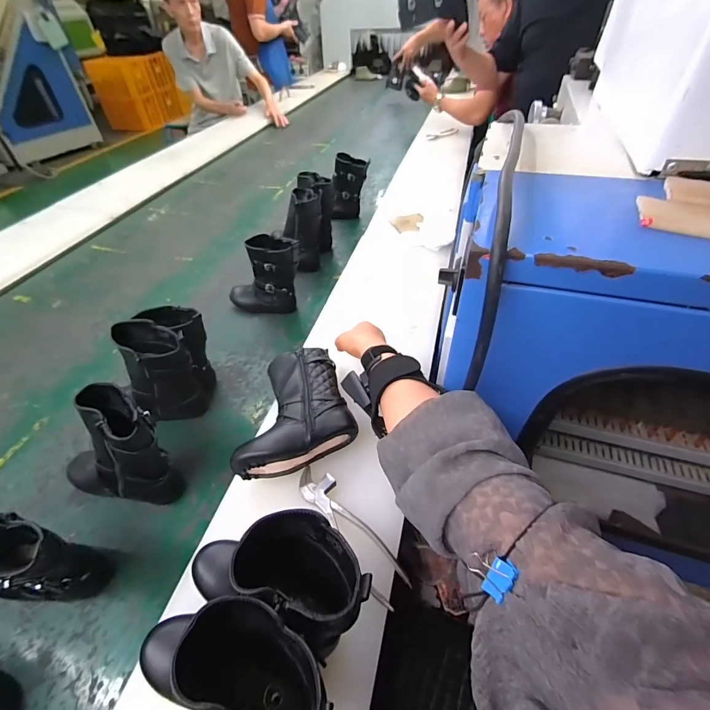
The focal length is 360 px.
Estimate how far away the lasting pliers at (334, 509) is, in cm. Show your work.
Opposite edges: (300, 475), (392, 607)
Actual size parallel to the image plane ≈ 20.1 cm
Apparent size = √((392 - 300)² + (607 - 475)²) = 161 px
Distance from the camera = focal length × actual size / apparent size = 360 × 20.1 / 161 = 44.9 cm
